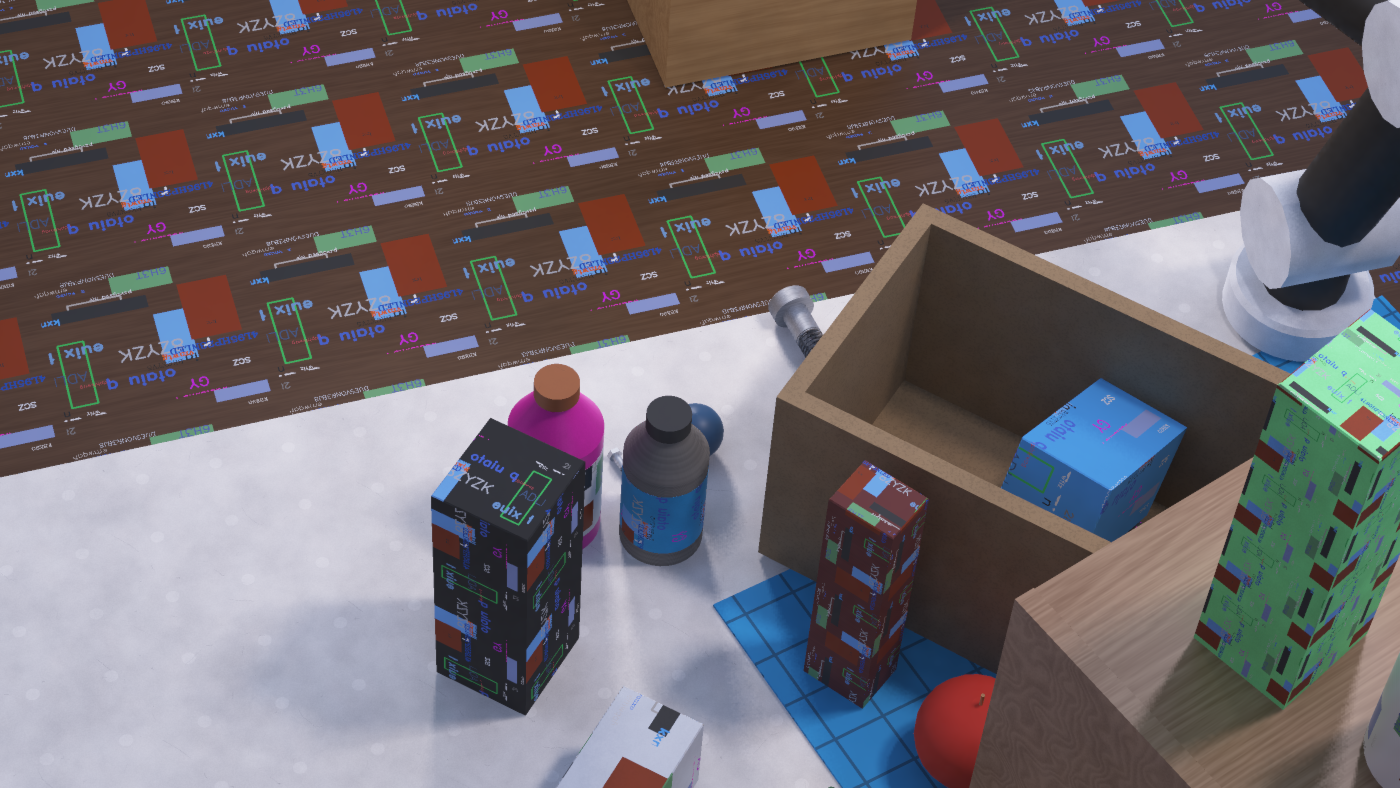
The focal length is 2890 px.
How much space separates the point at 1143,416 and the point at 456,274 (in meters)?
1.161

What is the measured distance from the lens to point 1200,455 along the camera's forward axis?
1.956 metres

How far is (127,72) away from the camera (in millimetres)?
3098

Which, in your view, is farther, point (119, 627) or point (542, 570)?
point (119, 627)

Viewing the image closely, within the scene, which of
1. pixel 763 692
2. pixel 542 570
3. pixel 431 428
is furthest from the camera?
pixel 431 428

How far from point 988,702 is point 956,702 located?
20 mm

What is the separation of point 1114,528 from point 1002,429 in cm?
17.0

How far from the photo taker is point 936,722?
5.985ft

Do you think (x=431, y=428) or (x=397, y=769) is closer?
(x=397, y=769)

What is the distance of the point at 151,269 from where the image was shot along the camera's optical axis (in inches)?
115.20

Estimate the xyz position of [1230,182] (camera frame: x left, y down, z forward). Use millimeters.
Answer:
(-566, -226, 3083)

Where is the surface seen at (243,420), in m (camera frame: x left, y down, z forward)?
(0.444, 0.026, 2.812)

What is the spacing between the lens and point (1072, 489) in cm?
184.9

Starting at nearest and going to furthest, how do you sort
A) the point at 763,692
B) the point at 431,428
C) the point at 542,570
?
the point at 542,570 < the point at 763,692 < the point at 431,428

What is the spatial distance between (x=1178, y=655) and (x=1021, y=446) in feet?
1.167

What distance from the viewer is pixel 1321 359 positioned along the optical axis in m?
1.373

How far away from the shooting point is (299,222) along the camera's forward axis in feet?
9.766

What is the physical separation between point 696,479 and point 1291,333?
1.557 feet

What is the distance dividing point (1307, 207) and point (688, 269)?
1.049 metres

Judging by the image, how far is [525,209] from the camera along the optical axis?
9.857ft

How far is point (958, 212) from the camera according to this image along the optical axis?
3.034m

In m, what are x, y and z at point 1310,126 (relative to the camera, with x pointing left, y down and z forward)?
(-0.664, -0.291, 3.142)

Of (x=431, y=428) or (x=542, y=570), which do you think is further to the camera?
(x=431, y=428)
